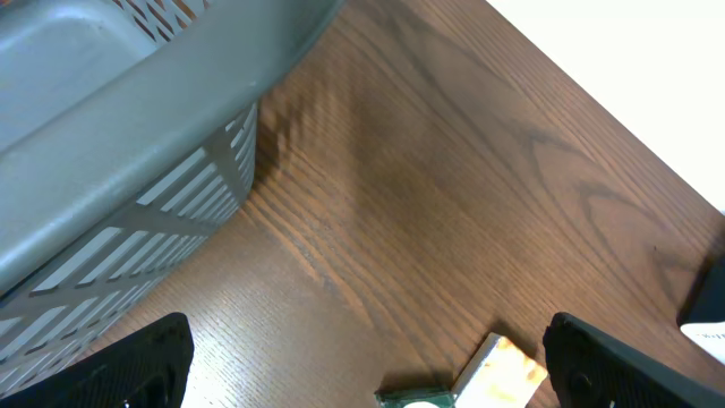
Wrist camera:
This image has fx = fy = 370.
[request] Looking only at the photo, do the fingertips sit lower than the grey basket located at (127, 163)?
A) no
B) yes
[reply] B
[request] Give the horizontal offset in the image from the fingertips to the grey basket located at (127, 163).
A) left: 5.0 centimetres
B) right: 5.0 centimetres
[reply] A
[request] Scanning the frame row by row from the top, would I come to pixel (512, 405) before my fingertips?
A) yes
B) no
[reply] B
